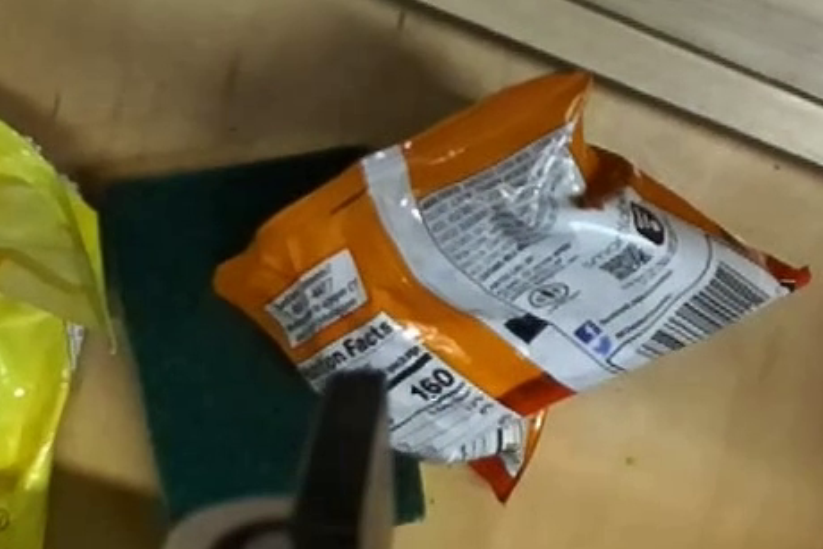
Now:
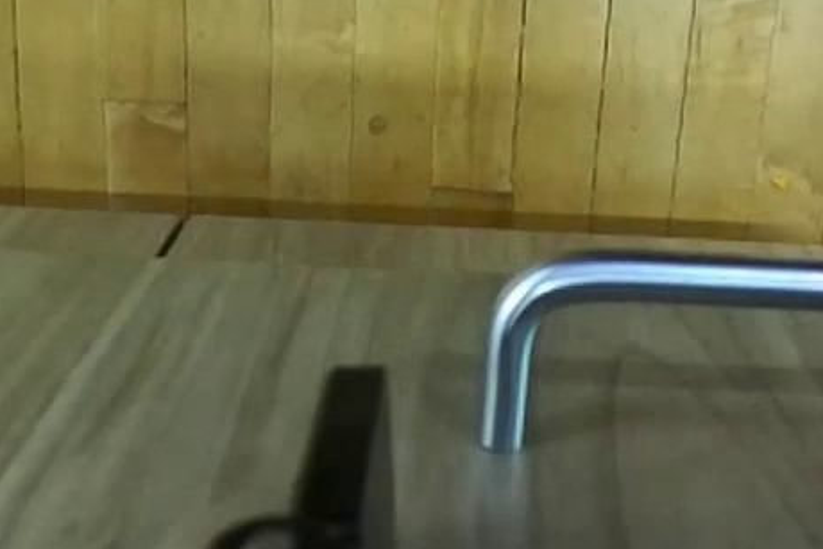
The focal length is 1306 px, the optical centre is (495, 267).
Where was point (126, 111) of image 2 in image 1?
out of view
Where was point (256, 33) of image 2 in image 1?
out of view
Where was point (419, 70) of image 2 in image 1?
out of view
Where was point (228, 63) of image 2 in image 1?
out of view
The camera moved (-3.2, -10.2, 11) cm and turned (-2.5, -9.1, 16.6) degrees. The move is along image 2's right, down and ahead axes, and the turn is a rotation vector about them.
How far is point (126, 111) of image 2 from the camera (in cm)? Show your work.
In image 1: out of view, so can't triangulate
Estimated depth ≈ 90.8 cm
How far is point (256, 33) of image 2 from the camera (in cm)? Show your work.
In image 1: out of view, so can't triangulate
Estimated depth ≈ 89.5 cm
